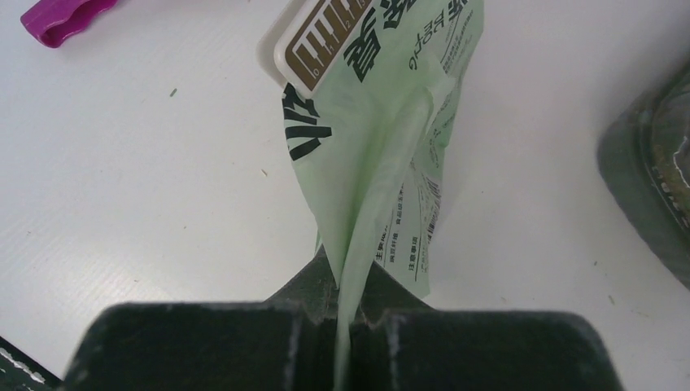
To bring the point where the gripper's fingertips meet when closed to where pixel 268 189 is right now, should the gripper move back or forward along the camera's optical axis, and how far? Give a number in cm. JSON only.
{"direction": "forward", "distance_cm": 13.7}

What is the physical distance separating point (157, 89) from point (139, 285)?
15.5 cm

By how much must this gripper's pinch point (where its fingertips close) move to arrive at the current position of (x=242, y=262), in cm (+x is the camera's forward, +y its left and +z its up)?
(12.7, 8.2, -3.6)

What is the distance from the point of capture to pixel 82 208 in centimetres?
26.4

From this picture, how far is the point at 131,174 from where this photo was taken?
10.70 inches

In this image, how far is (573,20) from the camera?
349 mm

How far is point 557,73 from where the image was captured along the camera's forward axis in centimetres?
33.9

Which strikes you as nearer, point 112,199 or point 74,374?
point 74,374

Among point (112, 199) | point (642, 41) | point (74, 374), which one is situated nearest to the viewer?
point (74, 374)

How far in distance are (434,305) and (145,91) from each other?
0.296m

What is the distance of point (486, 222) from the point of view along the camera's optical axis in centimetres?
31.1

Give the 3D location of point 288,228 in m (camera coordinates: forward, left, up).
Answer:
(0.285, 0.048, -0.026)

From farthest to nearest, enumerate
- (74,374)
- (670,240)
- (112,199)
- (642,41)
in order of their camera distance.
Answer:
(642,41) > (670,240) > (112,199) > (74,374)

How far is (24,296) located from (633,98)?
1.827 ft

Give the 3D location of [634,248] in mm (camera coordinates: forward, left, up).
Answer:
(330, -272, -50)

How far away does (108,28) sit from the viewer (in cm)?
28.1

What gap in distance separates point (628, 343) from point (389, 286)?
0.357 m

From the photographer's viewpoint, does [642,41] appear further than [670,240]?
Yes

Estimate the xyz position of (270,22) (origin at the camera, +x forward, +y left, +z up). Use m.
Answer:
(0.302, 0.067, 0.150)

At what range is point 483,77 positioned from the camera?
0.327 meters

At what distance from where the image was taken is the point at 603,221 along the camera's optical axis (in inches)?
12.92

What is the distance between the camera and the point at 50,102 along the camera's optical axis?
10.58 inches

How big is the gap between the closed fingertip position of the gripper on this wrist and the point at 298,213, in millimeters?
143

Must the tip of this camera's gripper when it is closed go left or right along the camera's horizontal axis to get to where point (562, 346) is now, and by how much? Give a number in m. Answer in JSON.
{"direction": "right", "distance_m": 0.021}

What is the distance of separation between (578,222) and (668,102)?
0.385 ft

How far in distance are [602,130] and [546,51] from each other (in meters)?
0.095

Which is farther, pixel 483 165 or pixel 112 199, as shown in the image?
pixel 483 165
